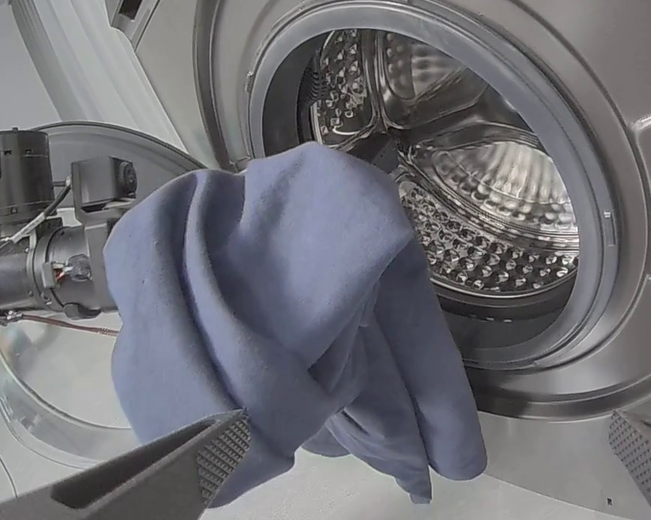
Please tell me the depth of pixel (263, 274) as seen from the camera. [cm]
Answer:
Roughly 18.0cm.
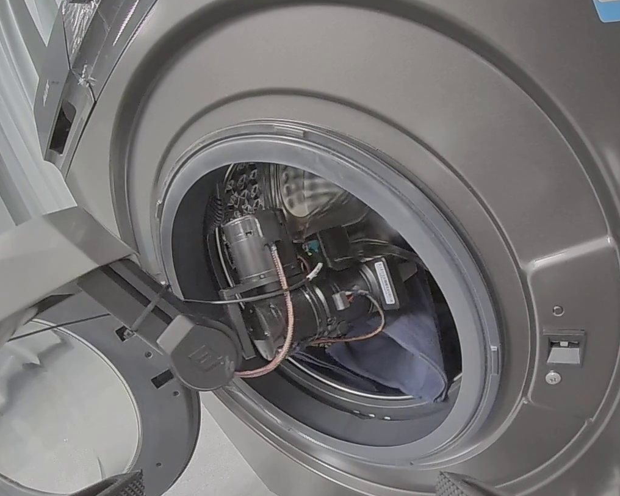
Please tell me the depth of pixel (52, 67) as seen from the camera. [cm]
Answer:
Roughly 25.6cm.
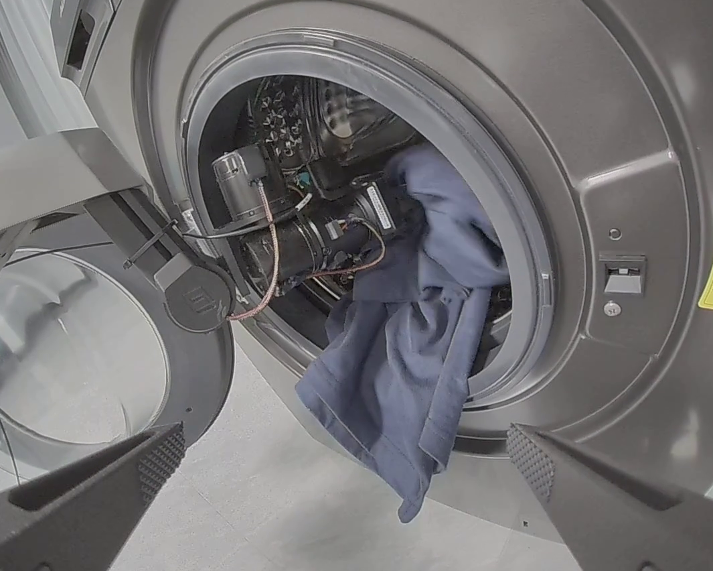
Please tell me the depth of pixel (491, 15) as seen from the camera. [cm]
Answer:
Roughly 10.2cm.
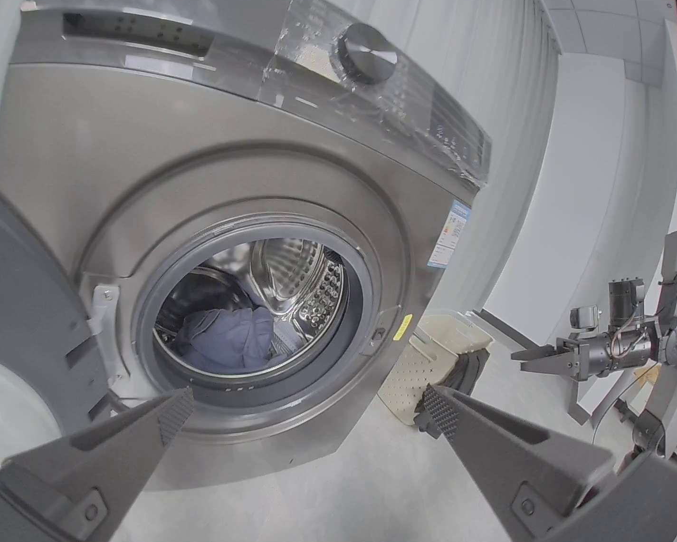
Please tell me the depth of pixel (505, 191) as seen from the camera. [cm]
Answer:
Roughly 167.9cm.
